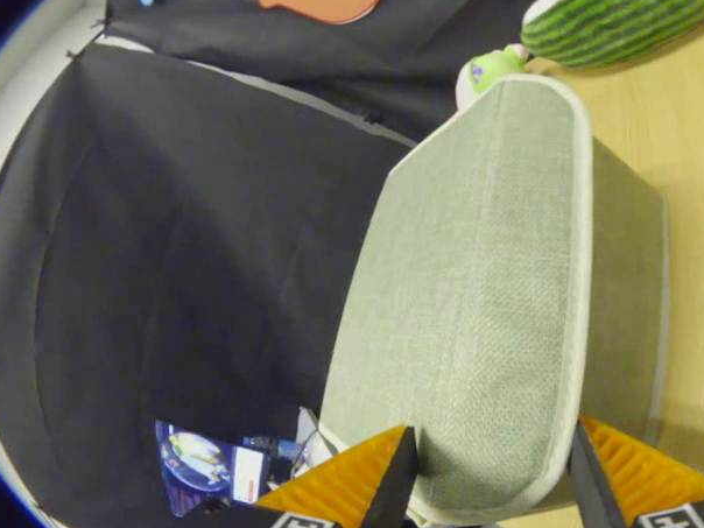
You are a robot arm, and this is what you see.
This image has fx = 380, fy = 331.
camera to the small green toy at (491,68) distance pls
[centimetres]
44.8
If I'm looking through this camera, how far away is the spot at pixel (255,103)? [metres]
0.919
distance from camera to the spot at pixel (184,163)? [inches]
35.8
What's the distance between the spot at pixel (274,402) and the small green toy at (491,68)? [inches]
41.9
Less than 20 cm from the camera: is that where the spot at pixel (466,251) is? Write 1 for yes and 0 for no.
1
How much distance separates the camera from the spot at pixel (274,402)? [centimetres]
102.7
